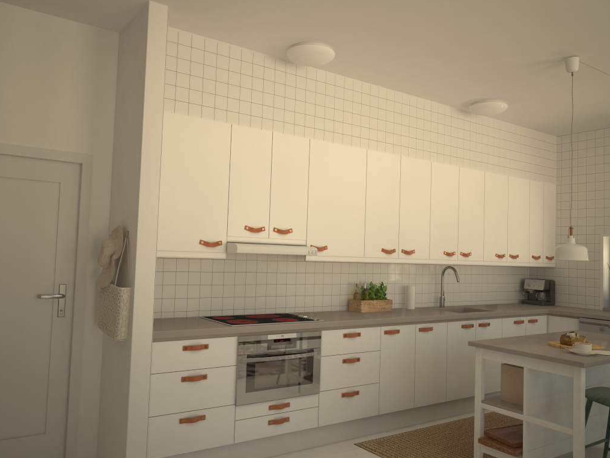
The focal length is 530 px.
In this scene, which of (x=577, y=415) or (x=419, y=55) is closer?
(x=577, y=415)

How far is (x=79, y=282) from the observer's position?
3484 mm

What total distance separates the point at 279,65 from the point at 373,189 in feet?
4.27

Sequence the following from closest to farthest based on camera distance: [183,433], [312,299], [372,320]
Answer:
[183,433] < [372,320] < [312,299]

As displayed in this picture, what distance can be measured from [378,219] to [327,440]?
1.82 m

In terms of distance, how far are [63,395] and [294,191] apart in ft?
6.91

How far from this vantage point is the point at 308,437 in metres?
3.91

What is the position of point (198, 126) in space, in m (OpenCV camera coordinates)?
(-0.73, -0.70, 3.64)

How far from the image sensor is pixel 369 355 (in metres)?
4.20

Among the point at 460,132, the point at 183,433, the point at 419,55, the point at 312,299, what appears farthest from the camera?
the point at 460,132

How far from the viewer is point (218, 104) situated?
12.3 ft

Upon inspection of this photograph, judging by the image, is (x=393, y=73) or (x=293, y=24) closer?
(x=293, y=24)

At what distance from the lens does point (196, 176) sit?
3.62m

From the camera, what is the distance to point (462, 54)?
3.84 metres

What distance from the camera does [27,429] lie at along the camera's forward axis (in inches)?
131

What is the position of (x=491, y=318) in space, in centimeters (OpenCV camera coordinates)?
(178, 86, 511)

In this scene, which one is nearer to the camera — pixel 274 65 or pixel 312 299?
pixel 274 65

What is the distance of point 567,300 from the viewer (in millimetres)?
6048

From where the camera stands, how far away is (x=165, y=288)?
12.6 ft

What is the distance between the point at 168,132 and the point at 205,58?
609 millimetres

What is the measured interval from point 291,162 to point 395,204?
1.14 meters

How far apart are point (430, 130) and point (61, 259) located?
132 inches

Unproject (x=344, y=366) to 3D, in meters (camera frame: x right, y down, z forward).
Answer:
(0.30, 1.04, 4.05)
